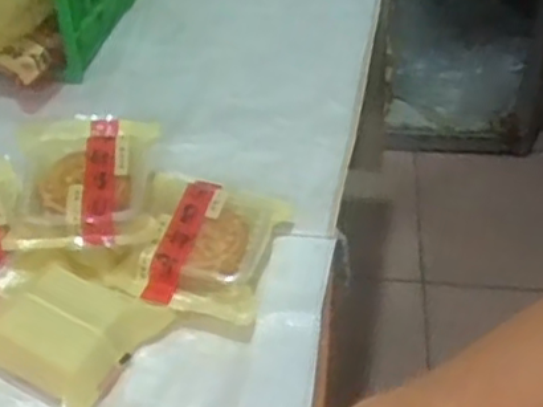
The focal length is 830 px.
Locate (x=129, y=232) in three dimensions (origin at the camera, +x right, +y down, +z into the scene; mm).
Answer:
(-101, 21, 585)

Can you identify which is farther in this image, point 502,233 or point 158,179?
point 502,233

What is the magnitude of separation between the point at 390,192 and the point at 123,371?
1.201m

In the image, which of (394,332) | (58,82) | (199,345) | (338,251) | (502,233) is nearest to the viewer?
(199,345)

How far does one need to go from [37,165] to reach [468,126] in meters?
1.179

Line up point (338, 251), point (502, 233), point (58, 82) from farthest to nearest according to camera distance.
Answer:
point (502, 233), point (58, 82), point (338, 251)

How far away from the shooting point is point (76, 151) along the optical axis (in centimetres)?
62.6

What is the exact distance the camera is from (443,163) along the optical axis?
1689 millimetres

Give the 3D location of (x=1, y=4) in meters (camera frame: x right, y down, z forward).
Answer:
(-0.232, -0.171, 0.706)

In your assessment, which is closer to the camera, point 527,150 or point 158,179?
point 158,179

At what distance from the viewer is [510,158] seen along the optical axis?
1.713m

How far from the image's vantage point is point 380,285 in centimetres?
146.1

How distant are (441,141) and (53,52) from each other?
3.419 feet

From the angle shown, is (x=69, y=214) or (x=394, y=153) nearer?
(x=69, y=214)

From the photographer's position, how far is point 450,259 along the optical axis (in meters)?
1.504

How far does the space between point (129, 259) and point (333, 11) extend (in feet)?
1.295

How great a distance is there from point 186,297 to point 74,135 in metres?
0.160

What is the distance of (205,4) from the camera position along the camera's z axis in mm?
875

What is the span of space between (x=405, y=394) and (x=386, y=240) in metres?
1.188

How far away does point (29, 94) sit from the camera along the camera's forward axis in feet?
2.587

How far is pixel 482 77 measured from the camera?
1.638m

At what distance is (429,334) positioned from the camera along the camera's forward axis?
142.5 cm

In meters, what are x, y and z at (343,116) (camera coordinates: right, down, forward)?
(0.066, -0.080, 0.768)
